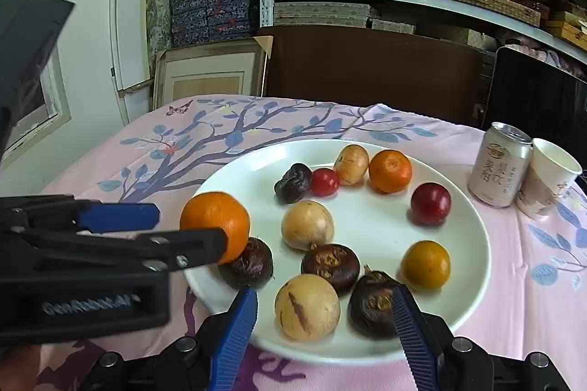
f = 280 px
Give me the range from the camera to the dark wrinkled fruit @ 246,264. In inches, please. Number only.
7.2
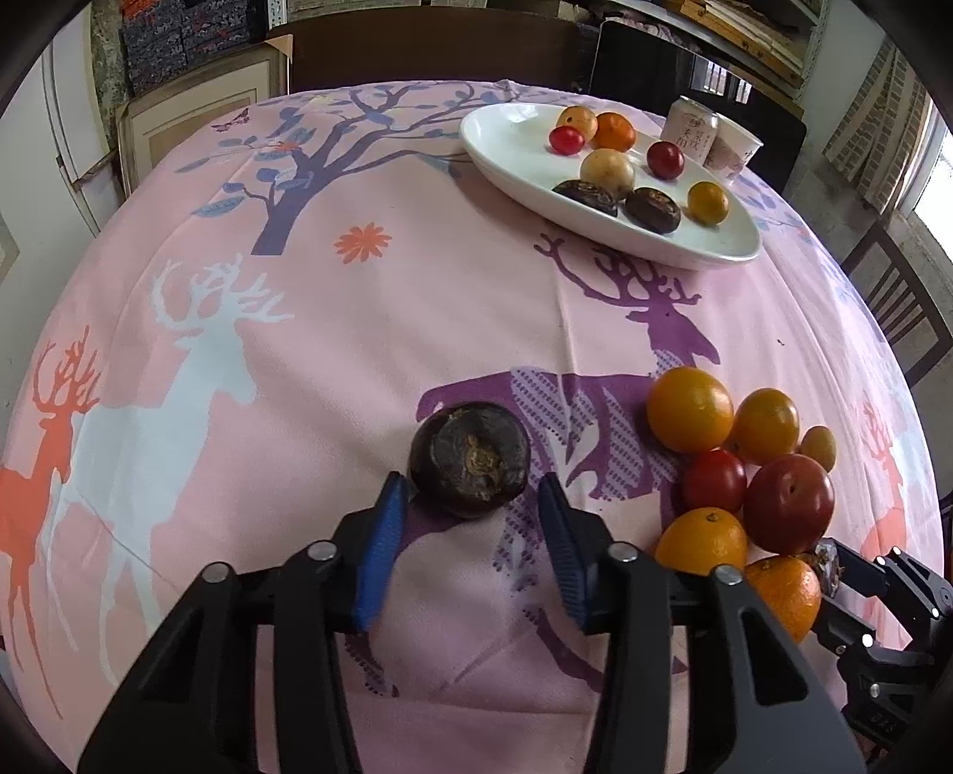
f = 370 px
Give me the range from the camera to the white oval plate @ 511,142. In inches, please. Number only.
10.2
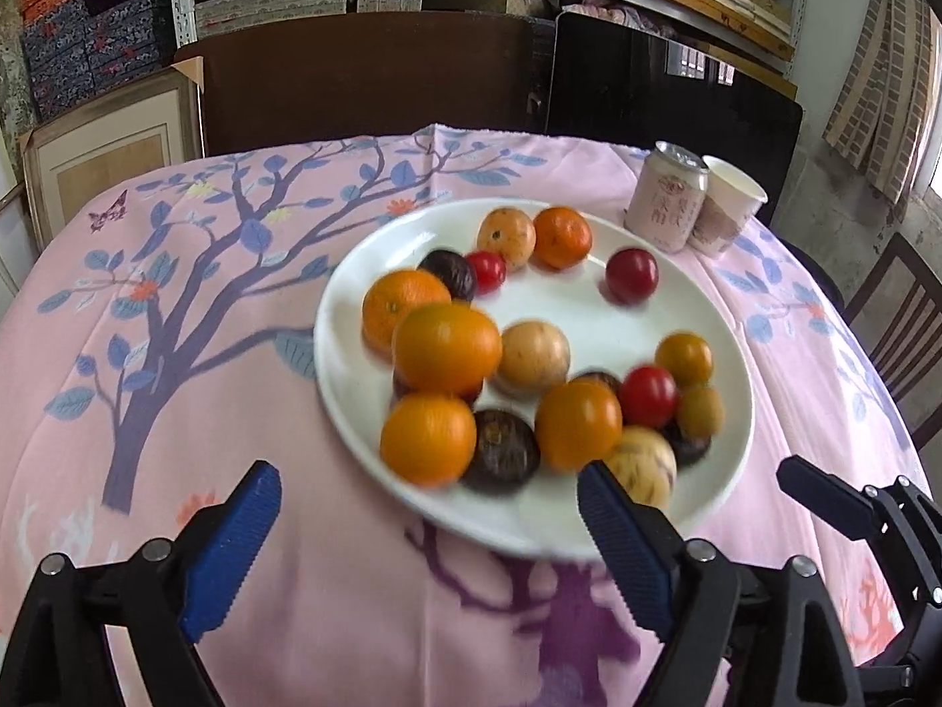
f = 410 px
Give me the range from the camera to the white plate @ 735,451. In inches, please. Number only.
6.5
